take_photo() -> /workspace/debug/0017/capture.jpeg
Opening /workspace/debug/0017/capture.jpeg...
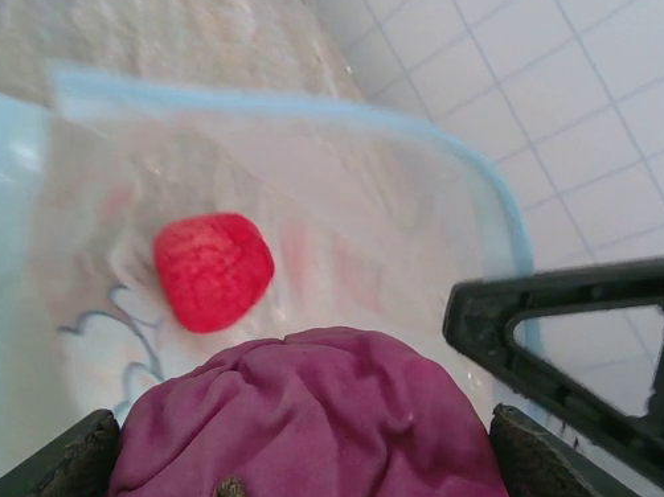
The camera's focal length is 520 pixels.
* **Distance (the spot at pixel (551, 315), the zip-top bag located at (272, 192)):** 0.310 m
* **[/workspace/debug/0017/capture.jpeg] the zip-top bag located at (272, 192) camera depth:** 0.412 m
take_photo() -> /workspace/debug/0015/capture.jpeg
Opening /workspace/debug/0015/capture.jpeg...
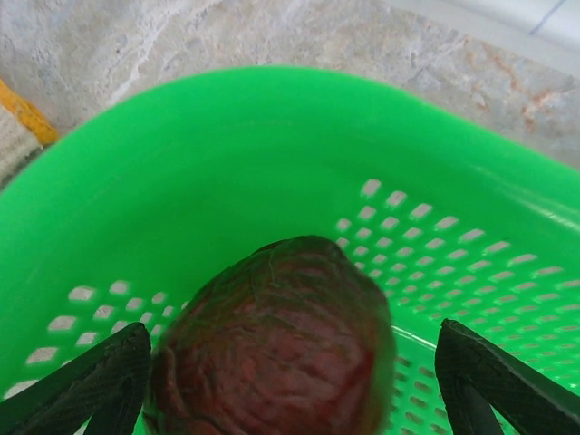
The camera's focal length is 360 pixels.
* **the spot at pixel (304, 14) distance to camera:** 0.204 m
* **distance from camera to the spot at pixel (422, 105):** 0.079 m
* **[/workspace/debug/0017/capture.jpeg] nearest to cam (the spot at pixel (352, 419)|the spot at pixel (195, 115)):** the spot at pixel (352, 419)
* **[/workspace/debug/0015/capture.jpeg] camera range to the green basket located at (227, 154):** 0.083 m
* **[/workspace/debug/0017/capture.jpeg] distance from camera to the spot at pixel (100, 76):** 0.349 m
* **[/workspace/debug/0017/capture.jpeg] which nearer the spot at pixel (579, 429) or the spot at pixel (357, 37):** the spot at pixel (579, 429)
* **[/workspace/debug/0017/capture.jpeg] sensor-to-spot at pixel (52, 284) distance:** 0.276 m
